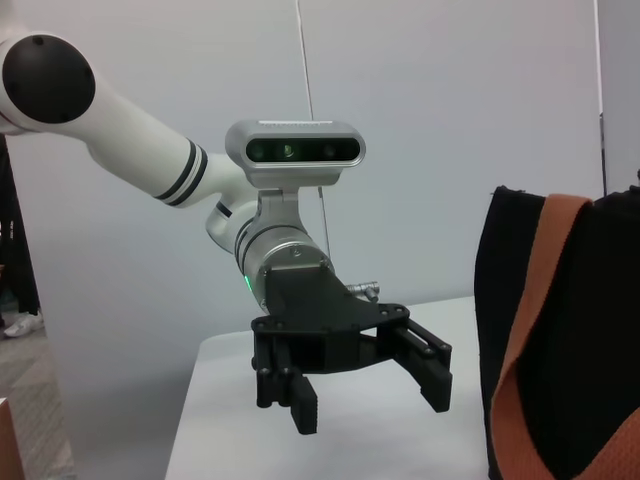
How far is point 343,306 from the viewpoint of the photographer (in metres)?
0.389

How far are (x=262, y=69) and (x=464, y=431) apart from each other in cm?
49.3

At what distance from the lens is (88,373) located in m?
0.838

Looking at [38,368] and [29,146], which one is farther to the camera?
[38,368]

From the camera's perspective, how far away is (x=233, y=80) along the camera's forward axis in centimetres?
76.5

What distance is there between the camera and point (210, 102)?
2.520 ft

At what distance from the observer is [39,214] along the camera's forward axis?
2.573ft

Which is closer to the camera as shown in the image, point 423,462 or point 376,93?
point 423,462

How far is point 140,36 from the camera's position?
29.23 inches

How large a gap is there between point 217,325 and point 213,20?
40.0cm

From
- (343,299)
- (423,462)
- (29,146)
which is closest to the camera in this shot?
(343,299)

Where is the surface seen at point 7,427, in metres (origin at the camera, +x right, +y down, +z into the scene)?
(-0.552, 0.321, 1.055)

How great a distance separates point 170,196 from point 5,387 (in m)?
1.995

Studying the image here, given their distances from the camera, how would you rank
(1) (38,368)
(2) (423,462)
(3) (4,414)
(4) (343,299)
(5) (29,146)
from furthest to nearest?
(1) (38,368), (3) (4,414), (5) (29,146), (2) (423,462), (4) (343,299)

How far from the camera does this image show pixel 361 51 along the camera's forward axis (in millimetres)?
775

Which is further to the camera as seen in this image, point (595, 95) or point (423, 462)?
point (595, 95)

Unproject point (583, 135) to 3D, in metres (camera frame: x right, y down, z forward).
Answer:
(0.350, -0.145, 0.833)

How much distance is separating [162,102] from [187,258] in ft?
0.674

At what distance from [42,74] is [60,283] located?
0.444 meters

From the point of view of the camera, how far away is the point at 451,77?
796 mm

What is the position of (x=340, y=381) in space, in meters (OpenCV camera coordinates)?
(0.015, 0.151, 0.654)

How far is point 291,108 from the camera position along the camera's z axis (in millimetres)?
781

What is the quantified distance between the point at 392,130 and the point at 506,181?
0.578 ft
